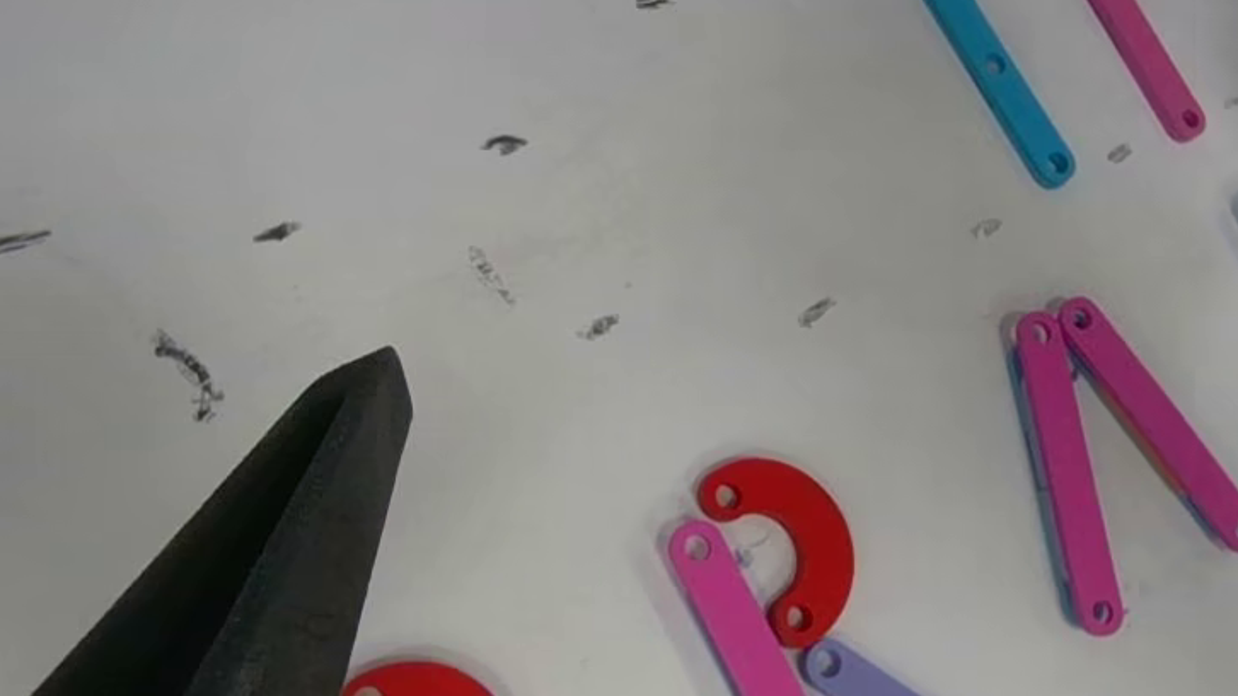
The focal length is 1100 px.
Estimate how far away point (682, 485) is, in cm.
39.8
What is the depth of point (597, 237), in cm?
40.8
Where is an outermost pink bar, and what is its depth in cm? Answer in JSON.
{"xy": [1042, 353], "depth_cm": 44.3}
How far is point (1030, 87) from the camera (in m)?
0.476
